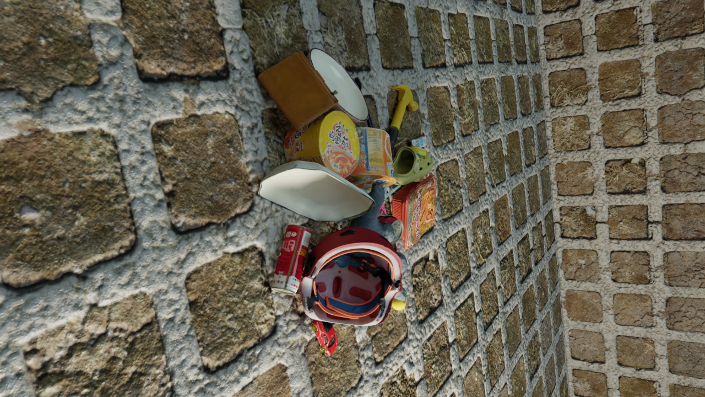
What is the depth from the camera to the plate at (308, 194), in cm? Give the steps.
Edge pixels: (271, 170), (363, 213)
Actual size parallel to the image plane ≈ 20.4 cm
Size in pixels = √((363 - 271)² + (213 - 170)²) = 102 px
Focal length ≈ 510 px
Depth = focal length × actual size / size in pixels = 510 × 20.4 / 102 = 102.0 cm
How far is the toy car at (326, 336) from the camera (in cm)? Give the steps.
Edge pixels: (315, 320), (330, 356)
Actual size parallel to the image plane ≈ 8.6 cm
Size in pixels = √((330 - 315)² + (356 - 320)²) = 39 px
Depth = focal length × actual size / size in pixels = 510 × 8.6 / 39 = 112.5 cm
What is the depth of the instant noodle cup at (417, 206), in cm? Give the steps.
Edge pixels: (410, 182), (410, 247)
Actual size parallel to the image plane ≈ 17.7 cm
Size in pixels = 247 - 182 = 65 px
Depth = focal length × actual size / size in pixels = 510 × 17.7 / 65 = 138.9 cm
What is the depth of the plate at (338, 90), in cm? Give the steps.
Edge pixels: (319, 49), (364, 121)
Actual size parallel to the image plane ≈ 18.7 cm
Size in pixels = √((364 - 319)² + (121 - 49)²) = 85 px
Depth = focal length × actual size / size in pixels = 510 × 18.7 / 85 = 112.2 cm
